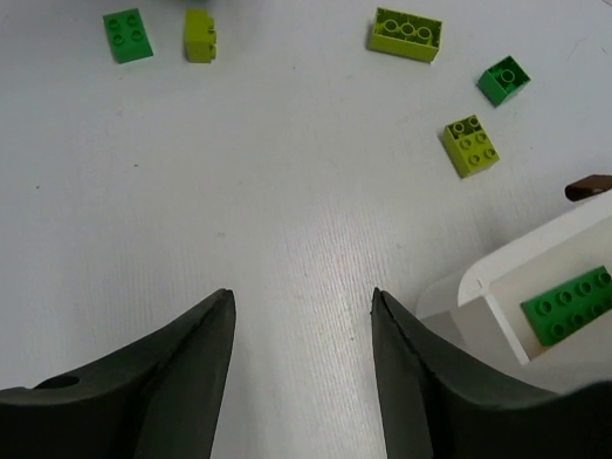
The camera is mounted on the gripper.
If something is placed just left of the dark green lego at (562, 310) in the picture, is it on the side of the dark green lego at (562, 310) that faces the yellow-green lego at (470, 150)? Yes.
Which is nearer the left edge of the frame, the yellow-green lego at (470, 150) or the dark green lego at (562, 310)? The yellow-green lego.
